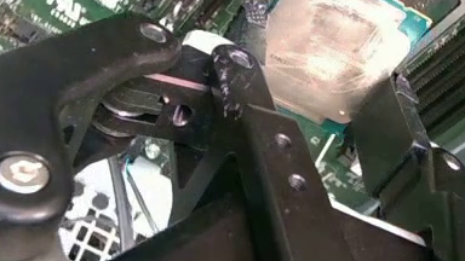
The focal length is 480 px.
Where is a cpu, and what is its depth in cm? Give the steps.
Position in the image: (329, 40)
Edges: (268, 11), (385, 78)
Size in pixels = √((385 − 268)² + (78 − 11)²) = 135 px
Real size ≈ 4.2 cm
Distance = focal length × real size / size in pixels = 480 × 4.2 / 135 = 14.9 cm
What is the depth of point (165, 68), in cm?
10.4
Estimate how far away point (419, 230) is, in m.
0.100
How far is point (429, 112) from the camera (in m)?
0.237
